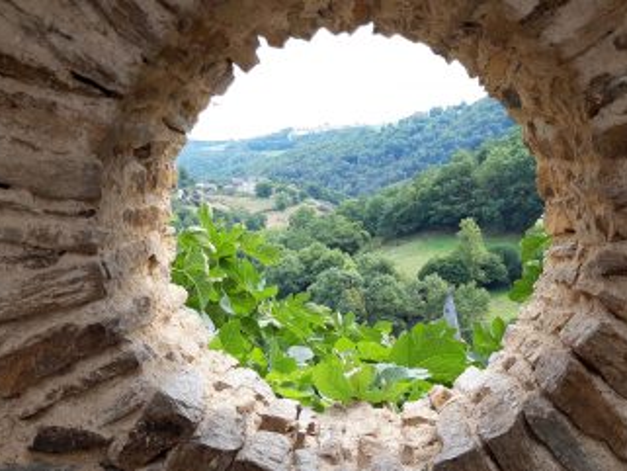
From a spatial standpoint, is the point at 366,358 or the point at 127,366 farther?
the point at 366,358

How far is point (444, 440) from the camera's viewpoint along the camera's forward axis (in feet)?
4.36

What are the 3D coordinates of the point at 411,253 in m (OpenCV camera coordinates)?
(1.63, 0.29, 10.76)

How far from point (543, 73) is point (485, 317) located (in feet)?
18.4

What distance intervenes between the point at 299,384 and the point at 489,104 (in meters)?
14.9

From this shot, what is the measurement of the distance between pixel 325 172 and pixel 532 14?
1510 centimetres

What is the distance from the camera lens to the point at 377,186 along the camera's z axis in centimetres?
1452

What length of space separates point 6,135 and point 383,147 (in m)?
15.7

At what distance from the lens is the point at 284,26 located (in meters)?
1.37

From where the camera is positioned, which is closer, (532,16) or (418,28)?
(532,16)

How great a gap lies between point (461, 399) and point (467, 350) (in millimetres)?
640

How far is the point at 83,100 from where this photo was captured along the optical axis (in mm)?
1138

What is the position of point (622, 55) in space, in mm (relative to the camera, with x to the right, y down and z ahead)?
(538, -313, 1105)

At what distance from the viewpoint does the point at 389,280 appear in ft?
24.8

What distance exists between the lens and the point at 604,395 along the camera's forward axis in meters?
1.16

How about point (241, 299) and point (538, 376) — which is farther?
point (241, 299)

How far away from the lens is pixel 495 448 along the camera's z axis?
122 centimetres

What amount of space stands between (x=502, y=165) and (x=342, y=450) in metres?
8.24

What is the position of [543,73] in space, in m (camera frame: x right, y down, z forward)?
(0.44, -0.31, 1.23)

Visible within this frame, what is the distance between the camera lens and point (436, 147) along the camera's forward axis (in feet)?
50.4

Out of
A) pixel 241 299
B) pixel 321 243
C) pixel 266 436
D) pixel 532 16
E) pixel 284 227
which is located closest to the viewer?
pixel 532 16

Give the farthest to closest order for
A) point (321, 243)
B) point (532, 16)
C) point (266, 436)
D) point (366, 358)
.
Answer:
point (321, 243) → point (366, 358) → point (266, 436) → point (532, 16)

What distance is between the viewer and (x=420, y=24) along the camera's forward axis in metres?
1.36
